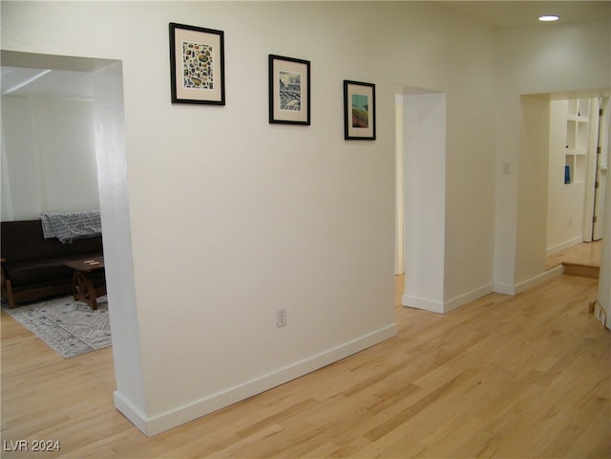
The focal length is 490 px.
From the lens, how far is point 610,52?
4.20 meters

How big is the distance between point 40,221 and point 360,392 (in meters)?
4.50

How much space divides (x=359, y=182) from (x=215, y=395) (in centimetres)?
167

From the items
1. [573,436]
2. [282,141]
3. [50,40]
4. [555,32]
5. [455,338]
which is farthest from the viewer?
[555,32]

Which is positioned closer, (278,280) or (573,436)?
(573,436)

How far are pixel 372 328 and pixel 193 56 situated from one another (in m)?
2.25

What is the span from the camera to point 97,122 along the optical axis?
2527 mm

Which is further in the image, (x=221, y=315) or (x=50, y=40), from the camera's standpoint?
(x=221, y=315)

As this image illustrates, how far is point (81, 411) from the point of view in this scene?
109 inches

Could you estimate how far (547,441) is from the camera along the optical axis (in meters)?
2.34

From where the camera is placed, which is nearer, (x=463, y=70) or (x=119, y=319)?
(x=119, y=319)

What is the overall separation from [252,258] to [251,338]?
0.47 meters

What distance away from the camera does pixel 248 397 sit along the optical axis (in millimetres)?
2822

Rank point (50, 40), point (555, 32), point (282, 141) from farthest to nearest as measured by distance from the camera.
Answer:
point (555, 32)
point (282, 141)
point (50, 40)

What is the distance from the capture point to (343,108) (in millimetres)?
3201

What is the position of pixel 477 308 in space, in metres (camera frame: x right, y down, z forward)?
(1.57, 0.72, 4.44)

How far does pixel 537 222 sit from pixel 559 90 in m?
1.39

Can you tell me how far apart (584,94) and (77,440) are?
4.99 m

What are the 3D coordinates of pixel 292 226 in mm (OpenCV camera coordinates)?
(-79, -20, 2969)

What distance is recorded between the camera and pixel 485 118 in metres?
4.61

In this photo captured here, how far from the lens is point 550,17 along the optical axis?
4137mm

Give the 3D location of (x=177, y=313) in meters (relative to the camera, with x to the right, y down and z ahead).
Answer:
(-0.66, 0.43, 2.50)

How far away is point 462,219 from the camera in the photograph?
4434 mm
